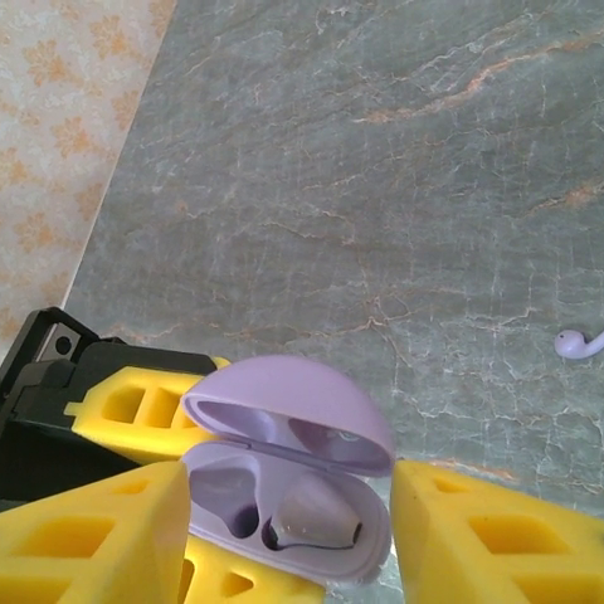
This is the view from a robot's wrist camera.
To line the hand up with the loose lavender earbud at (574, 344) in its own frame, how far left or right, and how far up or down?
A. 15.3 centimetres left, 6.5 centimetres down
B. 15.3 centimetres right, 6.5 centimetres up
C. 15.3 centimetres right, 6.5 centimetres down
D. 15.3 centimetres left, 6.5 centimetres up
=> C. 15.3 centimetres right, 6.5 centimetres down
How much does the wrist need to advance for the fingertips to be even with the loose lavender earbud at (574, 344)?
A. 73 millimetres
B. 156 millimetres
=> B. 156 millimetres
